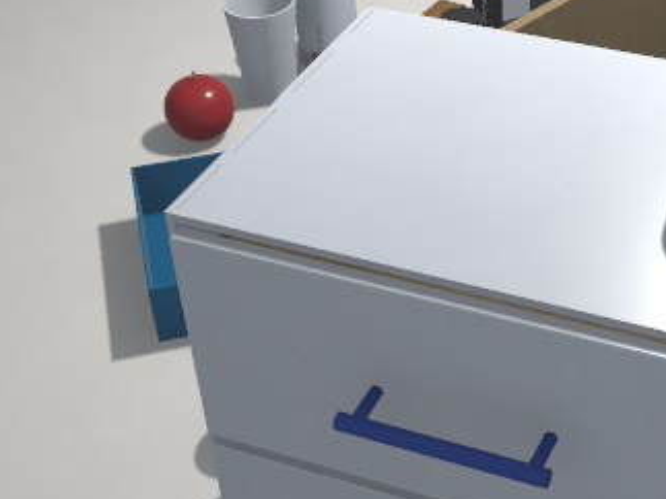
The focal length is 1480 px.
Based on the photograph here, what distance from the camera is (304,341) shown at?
0.858 meters

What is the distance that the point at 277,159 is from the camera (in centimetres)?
90.0

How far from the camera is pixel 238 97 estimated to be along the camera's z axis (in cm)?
160.8

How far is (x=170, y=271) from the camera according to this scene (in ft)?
4.497

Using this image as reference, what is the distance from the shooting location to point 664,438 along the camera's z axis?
76.9 cm

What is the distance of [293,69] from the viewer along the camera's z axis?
1577 millimetres

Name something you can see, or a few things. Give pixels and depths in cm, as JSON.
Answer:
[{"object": "cup", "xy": [264, 38], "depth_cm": 153.0}]

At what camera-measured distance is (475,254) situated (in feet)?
2.650

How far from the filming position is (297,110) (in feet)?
3.094
